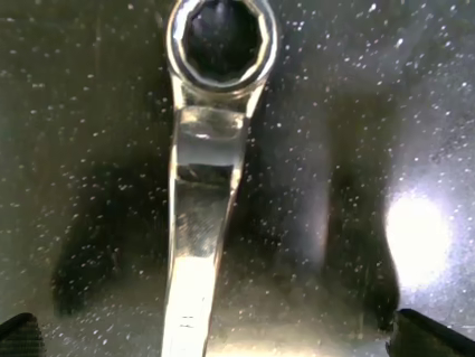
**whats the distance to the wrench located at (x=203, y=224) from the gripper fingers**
1.3 inches

